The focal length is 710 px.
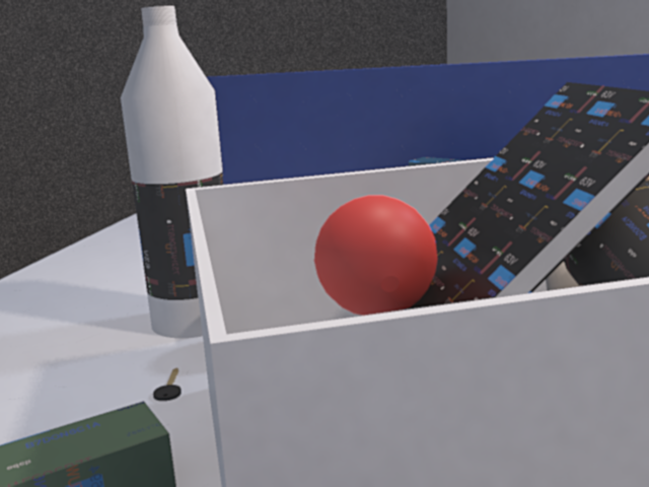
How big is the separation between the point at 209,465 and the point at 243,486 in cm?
21.6

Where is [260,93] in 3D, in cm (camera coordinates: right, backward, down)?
(-10.6, -115.6, -24.5)

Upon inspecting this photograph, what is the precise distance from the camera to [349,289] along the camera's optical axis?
410 mm

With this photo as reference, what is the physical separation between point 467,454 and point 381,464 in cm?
3.7

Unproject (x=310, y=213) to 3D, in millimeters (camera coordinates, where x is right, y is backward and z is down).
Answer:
(-11, -561, -24)

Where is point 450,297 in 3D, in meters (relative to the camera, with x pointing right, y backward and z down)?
(0.073, -0.412, 0.031)

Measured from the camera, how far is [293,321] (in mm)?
582

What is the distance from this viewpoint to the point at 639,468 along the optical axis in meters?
0.317

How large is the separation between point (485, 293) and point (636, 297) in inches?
4.02

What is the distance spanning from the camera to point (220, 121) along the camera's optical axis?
1.188 metres

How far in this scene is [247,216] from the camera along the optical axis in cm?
55.0

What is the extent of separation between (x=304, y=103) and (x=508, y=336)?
0.902 meters

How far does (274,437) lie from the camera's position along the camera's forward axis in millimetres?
274

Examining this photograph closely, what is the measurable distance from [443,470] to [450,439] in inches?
0.56

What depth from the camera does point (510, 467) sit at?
0.991ft

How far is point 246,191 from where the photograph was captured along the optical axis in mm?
545

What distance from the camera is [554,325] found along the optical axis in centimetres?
28.8
